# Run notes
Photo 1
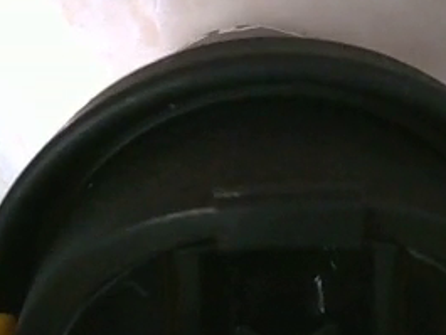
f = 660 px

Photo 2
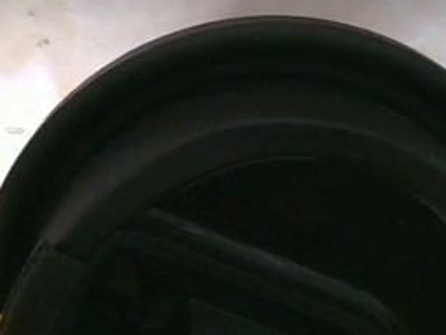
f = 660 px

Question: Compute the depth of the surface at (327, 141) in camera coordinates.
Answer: 0.079 m

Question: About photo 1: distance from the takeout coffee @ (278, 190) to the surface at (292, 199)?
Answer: 0.002 m

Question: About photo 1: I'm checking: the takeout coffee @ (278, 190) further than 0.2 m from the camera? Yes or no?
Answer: no

